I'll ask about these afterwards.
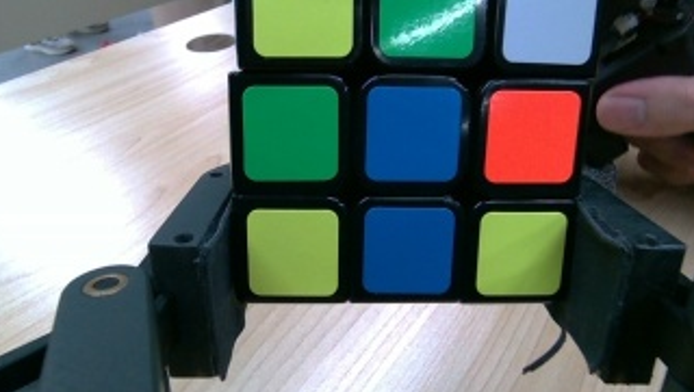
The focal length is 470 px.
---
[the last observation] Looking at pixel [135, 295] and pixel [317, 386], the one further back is pixel [317, 386].
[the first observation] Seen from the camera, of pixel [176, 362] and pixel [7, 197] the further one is pixel [7, 197].
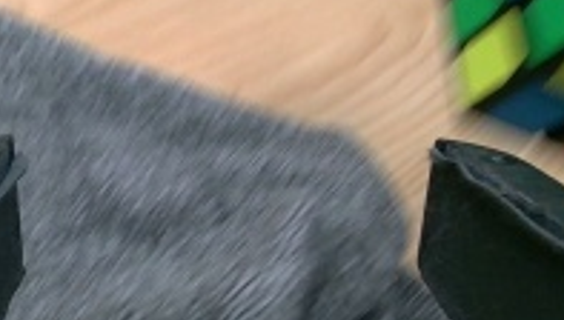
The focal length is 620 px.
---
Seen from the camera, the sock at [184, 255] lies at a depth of 17.6cm.
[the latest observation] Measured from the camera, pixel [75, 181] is 18.6cm away.
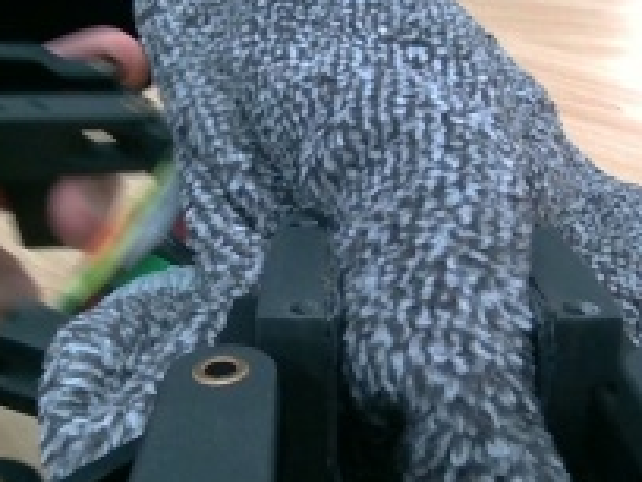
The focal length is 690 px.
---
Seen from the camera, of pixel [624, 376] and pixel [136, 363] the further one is pixel [136, 363].
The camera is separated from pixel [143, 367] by 9.9cm.
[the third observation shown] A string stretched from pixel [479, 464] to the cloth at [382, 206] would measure 3.5cm.
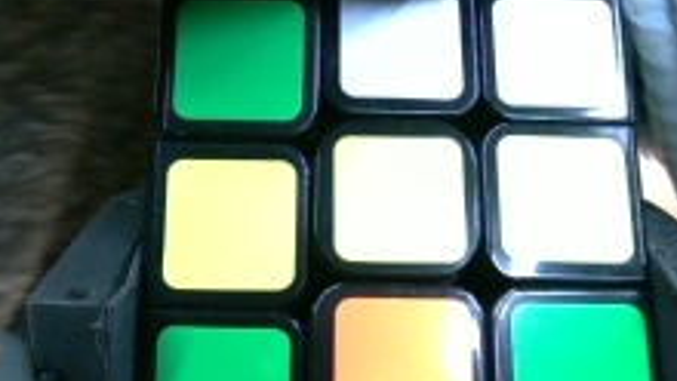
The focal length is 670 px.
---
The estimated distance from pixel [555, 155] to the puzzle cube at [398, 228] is 2.3cm.
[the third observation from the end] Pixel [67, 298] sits 15.6cm from the camera.
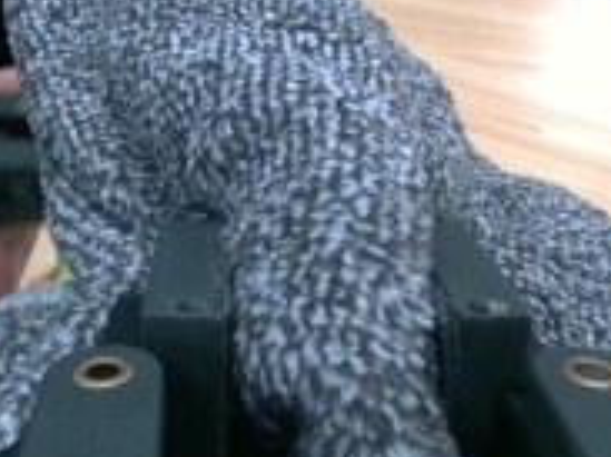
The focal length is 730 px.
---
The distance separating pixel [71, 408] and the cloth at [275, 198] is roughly 3.8cm.
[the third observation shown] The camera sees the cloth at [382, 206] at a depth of 9.0cm.
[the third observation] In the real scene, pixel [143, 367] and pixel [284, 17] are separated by 6.9cm, point to point.
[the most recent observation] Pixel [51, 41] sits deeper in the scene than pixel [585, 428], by 6.7cm.
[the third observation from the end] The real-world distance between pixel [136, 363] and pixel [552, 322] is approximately 5.8cm.
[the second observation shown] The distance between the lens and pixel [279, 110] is 28.3cm.
